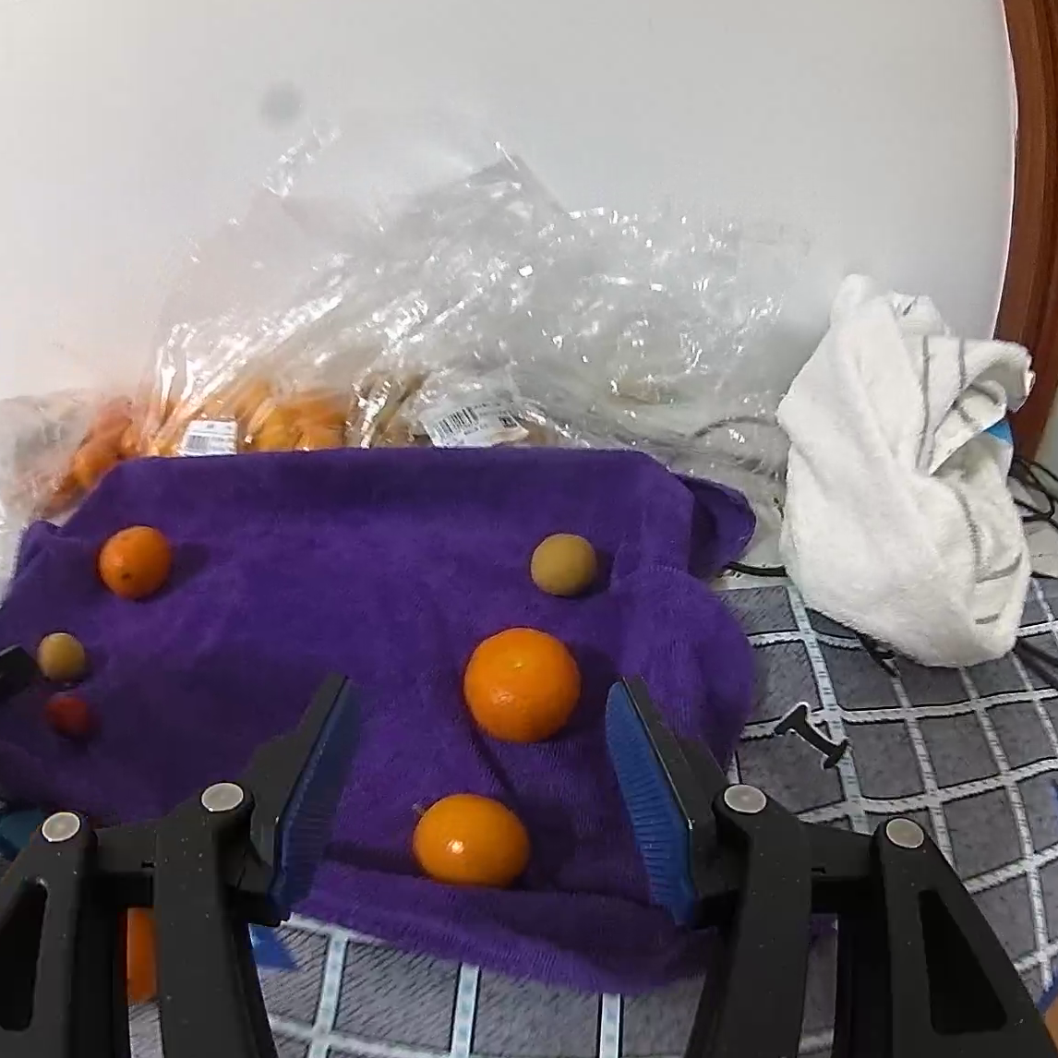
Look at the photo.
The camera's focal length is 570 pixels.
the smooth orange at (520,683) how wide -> 39 mm
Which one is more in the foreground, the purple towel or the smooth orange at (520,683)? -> the smooth orange
